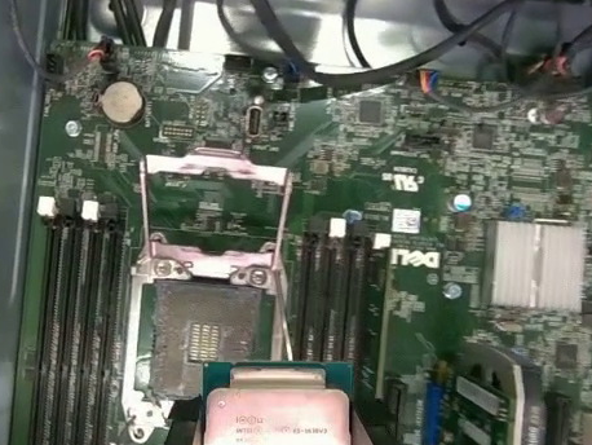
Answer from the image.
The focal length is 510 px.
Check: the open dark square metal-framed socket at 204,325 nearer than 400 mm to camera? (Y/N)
Y
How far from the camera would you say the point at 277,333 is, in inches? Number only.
10.0
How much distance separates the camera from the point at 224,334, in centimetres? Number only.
24.8
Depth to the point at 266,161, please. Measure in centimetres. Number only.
25.8
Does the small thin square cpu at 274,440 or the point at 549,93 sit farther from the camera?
point at 549,93
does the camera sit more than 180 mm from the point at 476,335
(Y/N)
Y
